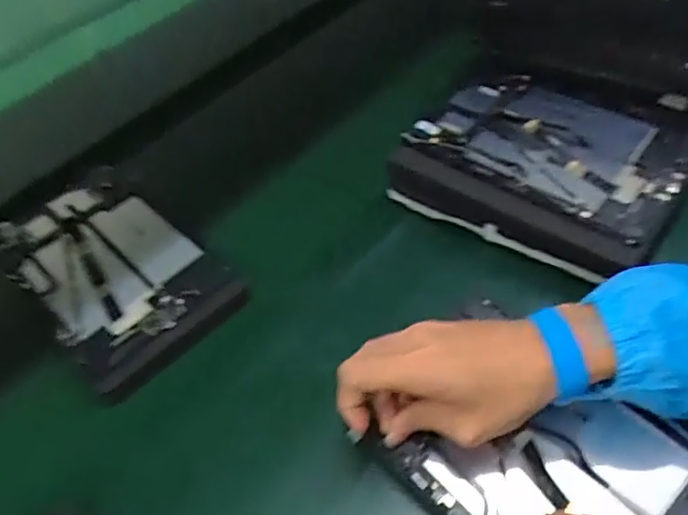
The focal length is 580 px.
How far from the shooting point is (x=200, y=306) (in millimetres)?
513

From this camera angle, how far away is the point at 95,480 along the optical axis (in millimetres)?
422

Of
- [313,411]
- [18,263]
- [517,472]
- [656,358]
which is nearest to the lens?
[656,358]

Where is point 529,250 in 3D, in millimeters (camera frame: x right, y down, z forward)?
(167, -6, 519)

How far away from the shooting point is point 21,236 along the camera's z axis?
1.968 ft

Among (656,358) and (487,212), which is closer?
(656,358)

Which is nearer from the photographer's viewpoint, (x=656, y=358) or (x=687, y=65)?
(x=656, y=358)

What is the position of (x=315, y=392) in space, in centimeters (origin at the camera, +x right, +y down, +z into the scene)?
(-2.3, 10.8, 46.5)

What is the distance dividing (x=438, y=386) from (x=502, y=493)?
0.12 meters

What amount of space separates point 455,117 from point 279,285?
0.796 ft

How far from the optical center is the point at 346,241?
0.69 metres

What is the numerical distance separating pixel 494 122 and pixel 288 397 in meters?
0.33

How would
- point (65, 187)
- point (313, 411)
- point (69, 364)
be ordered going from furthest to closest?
point (65, 187) > point (69, 364) > point (313, 411)

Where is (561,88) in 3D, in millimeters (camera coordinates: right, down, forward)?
(222, -172, 588)

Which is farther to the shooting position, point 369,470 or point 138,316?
point 138,316

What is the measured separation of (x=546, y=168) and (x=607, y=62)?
12.6 cm

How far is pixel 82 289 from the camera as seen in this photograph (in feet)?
1.82

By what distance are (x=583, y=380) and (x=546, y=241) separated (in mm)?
175

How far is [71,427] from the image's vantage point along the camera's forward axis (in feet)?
1.49

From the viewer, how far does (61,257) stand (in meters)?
0.58

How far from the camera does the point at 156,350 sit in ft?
1.63

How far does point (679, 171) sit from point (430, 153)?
0.22 meters

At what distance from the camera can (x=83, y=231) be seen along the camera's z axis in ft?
1.95
